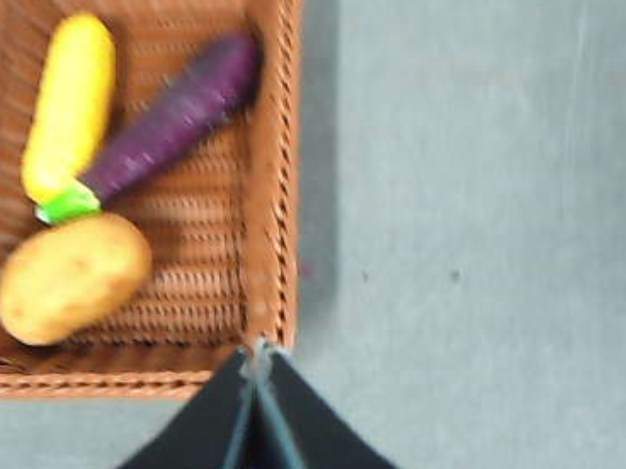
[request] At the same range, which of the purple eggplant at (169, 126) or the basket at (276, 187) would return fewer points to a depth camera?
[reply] The purple eggplant.
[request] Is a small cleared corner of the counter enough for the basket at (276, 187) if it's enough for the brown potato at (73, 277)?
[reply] No.
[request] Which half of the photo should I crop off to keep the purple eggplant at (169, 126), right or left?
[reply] Right.
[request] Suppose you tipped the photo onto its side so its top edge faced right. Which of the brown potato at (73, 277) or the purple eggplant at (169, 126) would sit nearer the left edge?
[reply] The brown potato.
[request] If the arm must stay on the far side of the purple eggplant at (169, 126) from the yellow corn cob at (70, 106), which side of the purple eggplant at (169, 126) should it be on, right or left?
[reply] Right.
